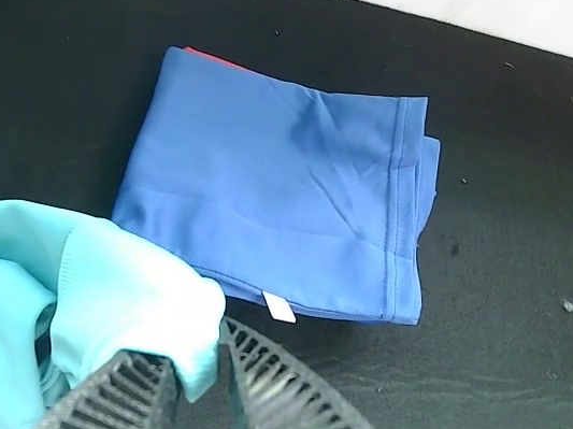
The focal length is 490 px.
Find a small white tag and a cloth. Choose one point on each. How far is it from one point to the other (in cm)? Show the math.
Small white tag: pixel (278, 305), depth ≈ 26.3 cm
Cloth: pixel (290, 189), depth ≈ 30.1 cm
Gap across the image ≈ 6.8 cm
Depth gap = 30.1 - 26.3 = 3.8 cm
Total distance = √(gap across the image² + depth gap²) = √(6.8² + 3.8²) = 7.8 cm
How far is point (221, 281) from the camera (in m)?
0.262
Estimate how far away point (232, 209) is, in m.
0.284
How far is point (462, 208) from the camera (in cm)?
35.8
